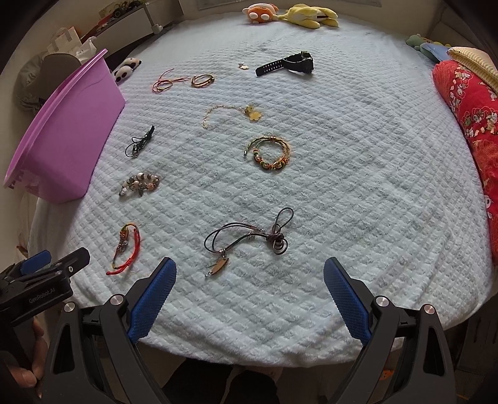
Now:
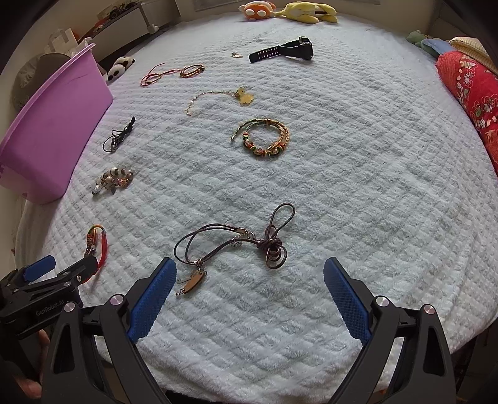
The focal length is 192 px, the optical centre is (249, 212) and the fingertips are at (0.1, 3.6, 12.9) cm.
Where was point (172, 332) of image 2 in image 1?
[201, 306]
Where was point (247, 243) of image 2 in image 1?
[259, 237]
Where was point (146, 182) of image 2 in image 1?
[172, 187]
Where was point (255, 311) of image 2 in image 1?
[265, 286]
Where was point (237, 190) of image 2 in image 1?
[250, 197]
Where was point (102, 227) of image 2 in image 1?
[135, 225]
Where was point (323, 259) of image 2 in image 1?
[314, 249]
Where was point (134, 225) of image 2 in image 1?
[165, 223]
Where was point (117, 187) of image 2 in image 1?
[145, 190]
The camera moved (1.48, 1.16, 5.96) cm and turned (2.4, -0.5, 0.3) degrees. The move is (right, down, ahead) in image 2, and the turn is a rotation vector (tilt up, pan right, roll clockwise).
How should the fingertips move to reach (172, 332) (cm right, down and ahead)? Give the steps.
In image 1: (201, 306)
Lens distortion: too large to triangulate
Depth by eye ≈ 13.6 cm
Right of the camera ≈ -6.9 cm
Down from the camera ≈ 10.8 cm
From the fingertips = (right, down, depth) - fingertips = (-6.9, 10.8, 13.6) - (0.1, 3.6, 12.9) = (-7.0, 7.2, 0.7) cm
Between the fingers? no
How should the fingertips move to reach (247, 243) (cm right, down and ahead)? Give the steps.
In image 1: (259, 237)
Lens distortion: small
Corrected for the turn = (259, 237) rotated by (-2.4, 0.5, -0.3) degrees = (261, 245)
Shift in x = 261 - 247 = 14 px
Pixels from centre = 261 - 249 = 12 px
Depth = (focal length · move right - pixels from centre · move ahead) / shift = (192 · 1.48 - 12 · 5.96) / 14 = (284.16 - 71.52) / 14 = 212.64 / 14 = 15.2 cm
Right of the camera = (x - centre x) · depth / focal length = (247 - 249) · 15.2 / 192 = -0.2 cm
Down from the camera = (y - centre y) · depth / focal length = (243 - 212) · 15.2 / 192 = 2.5 cm
From the fingertips = (right, down, depth) - fingertips = (-0.2, 2.5, 15.2) - (0.1, 3.6, 12.9) = (-0.3, -1.1, 2.3) cm
Between the fingers? no
